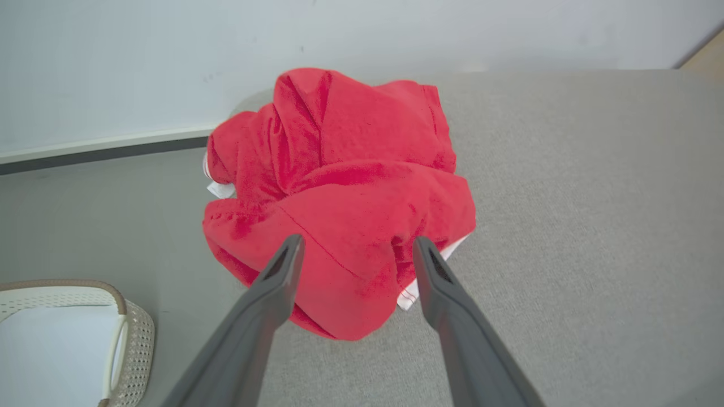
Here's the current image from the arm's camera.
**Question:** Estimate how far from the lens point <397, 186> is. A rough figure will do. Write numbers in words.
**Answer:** Nineteen centimetres.

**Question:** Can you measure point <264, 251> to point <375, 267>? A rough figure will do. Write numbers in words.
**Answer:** Seven centimetres.

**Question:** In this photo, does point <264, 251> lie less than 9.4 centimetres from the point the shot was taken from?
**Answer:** No.

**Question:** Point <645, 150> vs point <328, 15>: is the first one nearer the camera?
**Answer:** Yes.

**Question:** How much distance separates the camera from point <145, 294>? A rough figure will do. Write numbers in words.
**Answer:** Fifty-seven centimetres.

